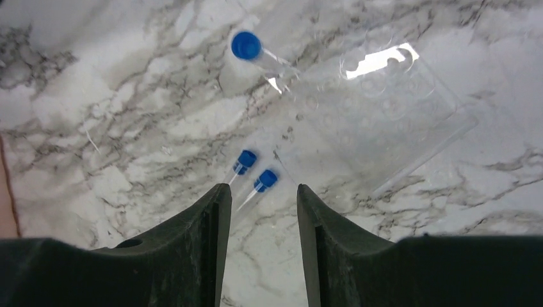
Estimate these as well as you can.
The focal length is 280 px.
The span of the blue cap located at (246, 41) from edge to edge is 0.023 metres.
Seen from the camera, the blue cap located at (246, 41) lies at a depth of 0.210 metres.
